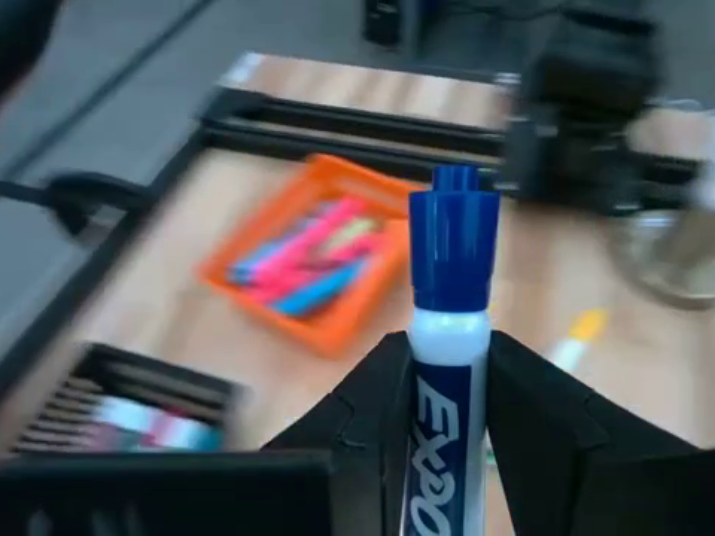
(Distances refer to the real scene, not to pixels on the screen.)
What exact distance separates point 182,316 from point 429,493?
33.1cm

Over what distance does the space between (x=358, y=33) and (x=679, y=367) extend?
2.51 m

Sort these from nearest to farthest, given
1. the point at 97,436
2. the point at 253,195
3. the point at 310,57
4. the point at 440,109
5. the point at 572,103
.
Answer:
1. the point at 97,436
2. the point at 572,103
3. the point at 253,195
4. the point at 440,109
5. the point at 310,57

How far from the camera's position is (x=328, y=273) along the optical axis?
37.8 cm

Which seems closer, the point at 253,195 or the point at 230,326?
the point at 230,326

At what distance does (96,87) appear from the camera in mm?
2346

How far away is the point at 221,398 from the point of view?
29.4 centimetres

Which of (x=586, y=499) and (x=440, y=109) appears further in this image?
(x=440, y=109)

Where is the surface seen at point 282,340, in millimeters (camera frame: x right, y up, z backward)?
(-55, -54, -368)

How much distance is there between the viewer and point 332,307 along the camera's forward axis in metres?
0.37

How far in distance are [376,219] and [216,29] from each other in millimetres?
2643

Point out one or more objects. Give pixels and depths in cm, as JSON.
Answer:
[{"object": "blue marker", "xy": [450, 343], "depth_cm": 9.0}]

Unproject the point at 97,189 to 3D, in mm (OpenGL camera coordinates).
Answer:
(-222, 67, -437)

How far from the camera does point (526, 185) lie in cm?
42.3

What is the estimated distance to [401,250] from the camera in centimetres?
36.9

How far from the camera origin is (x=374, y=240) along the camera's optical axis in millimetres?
399

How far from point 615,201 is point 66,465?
1.468 ft

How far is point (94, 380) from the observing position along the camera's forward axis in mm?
319
